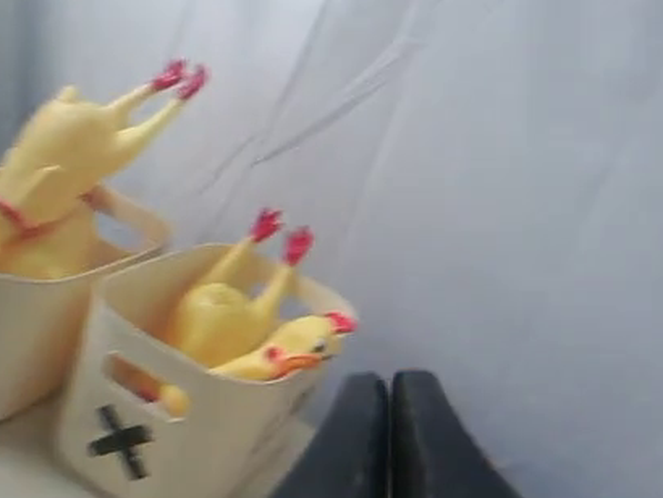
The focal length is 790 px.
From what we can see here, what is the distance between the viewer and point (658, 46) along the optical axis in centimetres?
77.2

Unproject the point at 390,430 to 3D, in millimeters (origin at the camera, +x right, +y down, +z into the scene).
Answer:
(7, 22, 98)

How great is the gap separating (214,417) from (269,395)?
0.044 m

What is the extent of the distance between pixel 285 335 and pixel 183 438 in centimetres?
11.3

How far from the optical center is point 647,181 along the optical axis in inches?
31.68

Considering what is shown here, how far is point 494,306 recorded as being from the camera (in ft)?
2.949

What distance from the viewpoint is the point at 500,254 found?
883mm

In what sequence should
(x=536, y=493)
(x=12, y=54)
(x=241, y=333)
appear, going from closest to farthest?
1. (x=241, y=333)
2. (x=536, y=493)
3. (x=12, y=54)

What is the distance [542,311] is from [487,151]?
0.189 metres

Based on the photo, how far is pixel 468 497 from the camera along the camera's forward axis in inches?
3.22

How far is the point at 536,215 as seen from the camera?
0.858 m

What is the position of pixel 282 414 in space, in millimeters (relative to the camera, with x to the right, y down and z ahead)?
(-42, 142, 695)

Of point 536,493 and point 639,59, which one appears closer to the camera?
point 639,59

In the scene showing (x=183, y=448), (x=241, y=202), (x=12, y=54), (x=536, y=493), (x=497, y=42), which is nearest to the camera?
(x=183, y=448)

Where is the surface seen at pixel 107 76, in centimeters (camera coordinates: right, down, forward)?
(-29.0, -22.5, 105.9)

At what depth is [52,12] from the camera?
1082 mm

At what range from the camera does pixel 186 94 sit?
81.8 centimetres

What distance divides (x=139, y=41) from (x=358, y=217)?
364 mm

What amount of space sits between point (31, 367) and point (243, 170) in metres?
0.399

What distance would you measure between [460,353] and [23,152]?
509mm

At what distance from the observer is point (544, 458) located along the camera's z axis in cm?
91.1

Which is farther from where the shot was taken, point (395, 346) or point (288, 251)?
point (395, 346)
